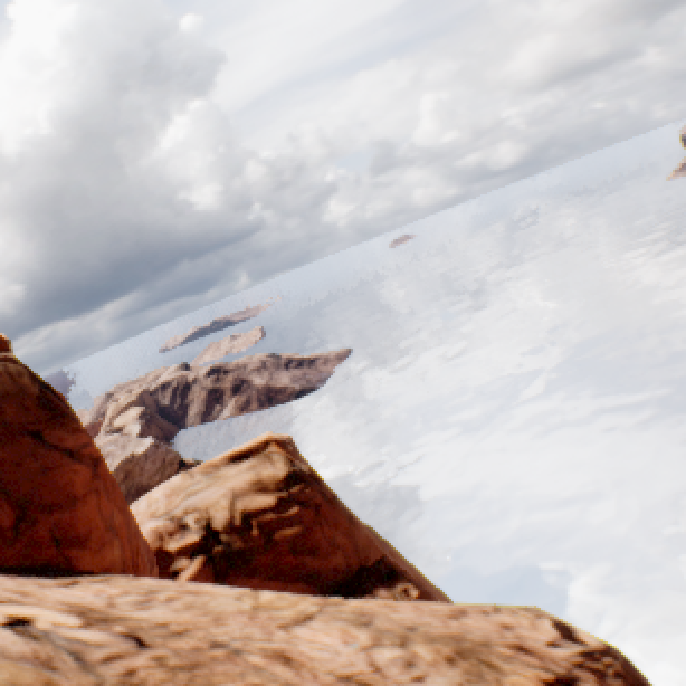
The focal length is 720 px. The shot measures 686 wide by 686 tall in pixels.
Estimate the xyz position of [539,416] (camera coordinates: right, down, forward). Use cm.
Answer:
(1905, 697, 8192)

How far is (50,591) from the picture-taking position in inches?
321

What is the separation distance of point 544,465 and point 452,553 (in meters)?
14.1

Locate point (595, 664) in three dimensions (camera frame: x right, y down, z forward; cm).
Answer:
(260, 345, 929)

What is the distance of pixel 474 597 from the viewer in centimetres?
5438

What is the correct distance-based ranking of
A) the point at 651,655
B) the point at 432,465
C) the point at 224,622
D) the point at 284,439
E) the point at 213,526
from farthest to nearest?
the point at 432,465
the point at 651,655
the point at 284,439
the point at 213,526
the point at 224,622

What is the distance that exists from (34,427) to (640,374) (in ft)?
262

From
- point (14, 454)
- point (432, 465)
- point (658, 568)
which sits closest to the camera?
point (14, 454)

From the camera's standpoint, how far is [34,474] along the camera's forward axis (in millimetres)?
10847

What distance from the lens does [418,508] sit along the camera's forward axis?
70.5 metres

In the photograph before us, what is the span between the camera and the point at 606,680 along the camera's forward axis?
8964 millimetres

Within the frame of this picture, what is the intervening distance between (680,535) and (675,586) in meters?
5.63

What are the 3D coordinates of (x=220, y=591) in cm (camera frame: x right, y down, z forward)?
(-166, 309, 946)

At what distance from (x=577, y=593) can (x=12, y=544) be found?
47189 millimetres

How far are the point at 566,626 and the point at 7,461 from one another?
816 centimetres

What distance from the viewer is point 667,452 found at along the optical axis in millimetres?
65343

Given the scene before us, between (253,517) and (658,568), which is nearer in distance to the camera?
(253,517)

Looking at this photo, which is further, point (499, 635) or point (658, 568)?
point (658, 568)

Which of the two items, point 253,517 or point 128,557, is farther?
point 253,517

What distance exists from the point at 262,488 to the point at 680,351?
68.0 m

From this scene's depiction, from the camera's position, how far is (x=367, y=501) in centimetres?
7591

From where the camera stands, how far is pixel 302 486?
29700mm

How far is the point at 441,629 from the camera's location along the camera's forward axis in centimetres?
925
